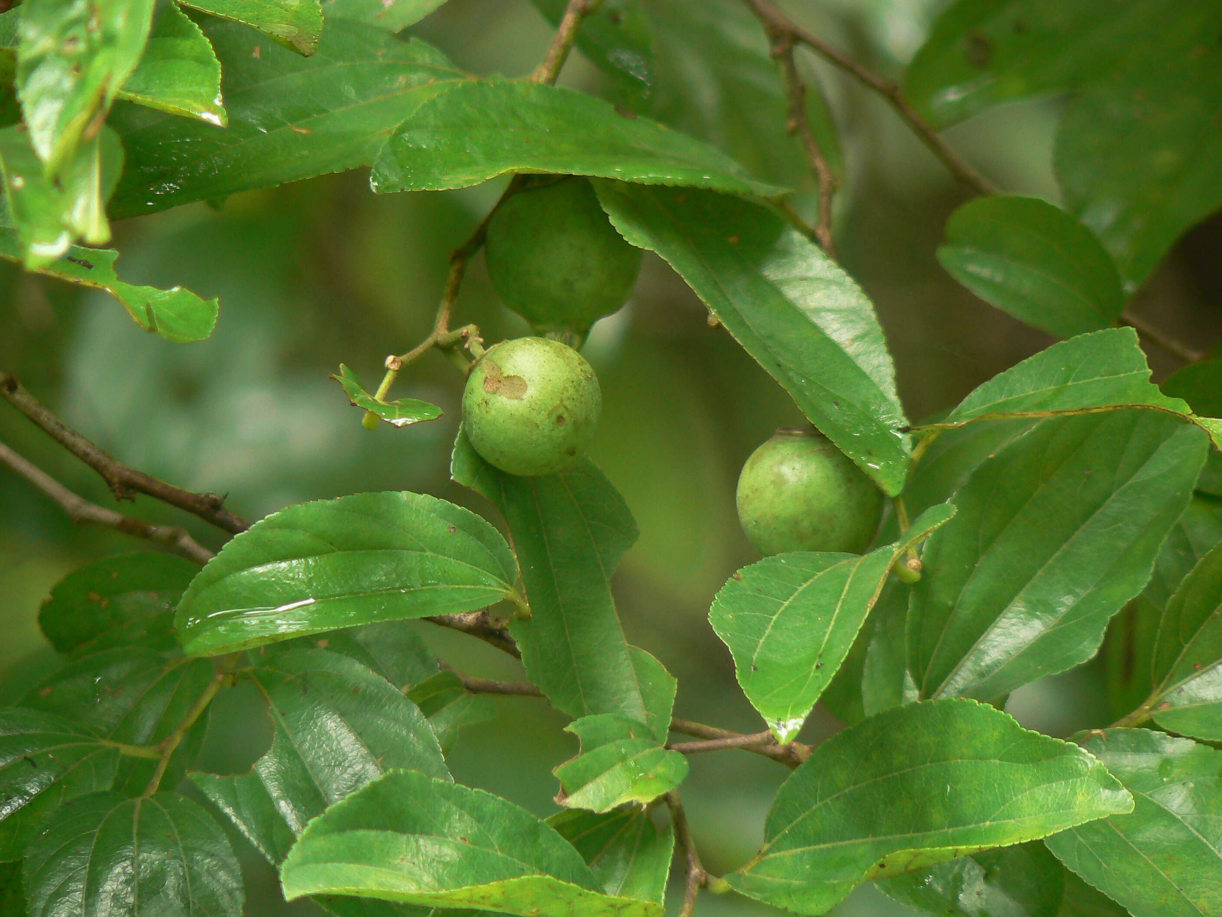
1. What is the range offset of pixel (1072,73) behind the thin twig at (677,725)? Answer in a sentence.
The front-to-back separation from the thin twig at (677,725) back to pixel (1072,73) is 8.8 centimeters.
2. Camera-to-brown bark branch at (803,127) range? Answer in a sentence.
From where the picture was taken, the brown bark branch at (803,127) is about 28.8 centimeters away.
3. Tell me: pixel (792,527) or pixel (1106,110), which is nearer the camera? Answer in a sentence.
Of pixel (1106,110) and pixel (792,527), the one nearer the lens is pixel (792,527).
